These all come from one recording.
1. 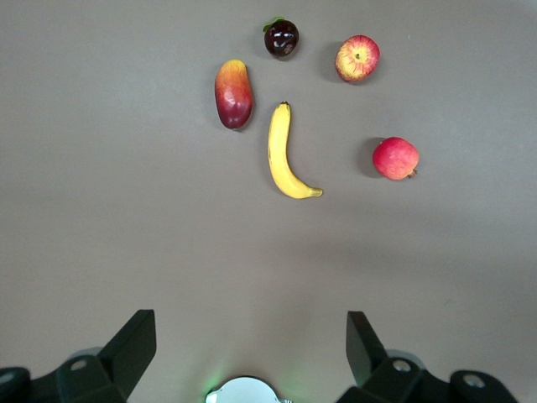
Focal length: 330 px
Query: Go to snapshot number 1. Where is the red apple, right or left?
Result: Right
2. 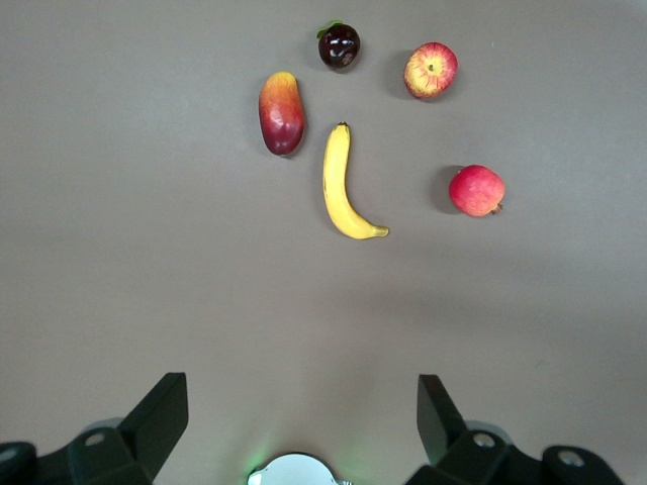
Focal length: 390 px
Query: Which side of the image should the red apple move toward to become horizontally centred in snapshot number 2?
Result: Left
